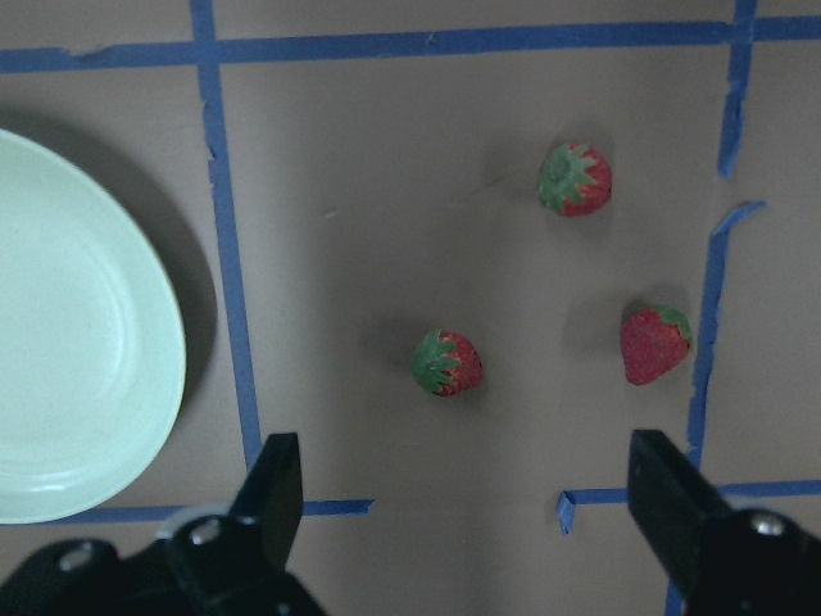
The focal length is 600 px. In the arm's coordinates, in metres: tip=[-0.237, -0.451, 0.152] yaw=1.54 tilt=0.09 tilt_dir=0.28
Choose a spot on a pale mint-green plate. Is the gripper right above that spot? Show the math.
Pale mint-green plate: pixel (93, 340)
Spot straight below the gripper: (442, 300)
Gap right in the picture ≈ -0.172 m
Gap up in the picture ≈ -0.014 m
Picture right, in the arm's axes = (cos(yaw), sin(yaw)) = (cos(1.54), sin(1.54)) = (0.031, 1.000)
Picture up, in the arm's axes = (-sin(yaw), cos(yaw)) = (-1.000, 0.031)
Move = gap right * picture right + gap up * picture up = -0.172 * (0.031, 1.000) + (-0.014) * (-1.000, 0.031) = (0.009, -0.172) m
Target = tip + move = (-0.237, -0.451) + (0.009, -0.172) = (-0.228, -0.623) m
Distance to move = sqrt(0.009^2 + (-0.172)^2) = 0.172 m
Lined up (within 0.02 m)? 0.172 >= 0.02, so no
